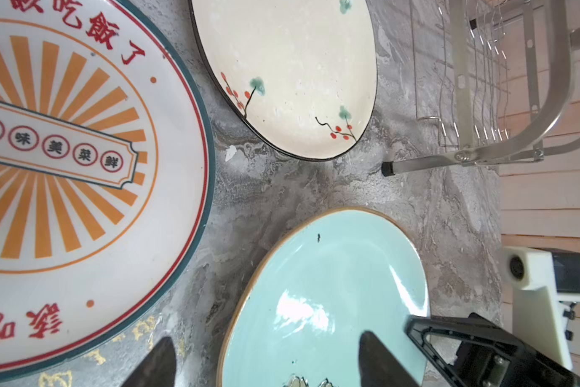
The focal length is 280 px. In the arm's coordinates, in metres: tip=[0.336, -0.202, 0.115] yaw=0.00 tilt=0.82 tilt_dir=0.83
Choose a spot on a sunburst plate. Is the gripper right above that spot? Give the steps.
Sunburst plate: pixel (24, 146)
Going straight down, the gripper lands at: (166, 290)
Gap right in the image ≈ -0.072 m
Gap up in the image ≈ 0.074 m
Image right, in the arm's axes = (cos(yaw), sin(yaw)) = (cos(0.00), sin(0.00)) = (1.000, 0.000)
Image up, in the arm's axes = (-sin(yaw), cos(yaw)) = (0.000, 1.000)
Move = gap right · image right + gap up · image up = -0.072 · (1.000, 0.000) + 0.074 · (0.000, 1.000) = (-0.072, 0.074) m
New position = tip + move = (0.336, -0.202) + (-0.072, 0.074) = (0.264, -0.128) m
Length of the move = √((-0.072)² + 0.074²) = 0.103 m
Lined up (within 0.02 m)? 0.103 ≥ 0.02, so no
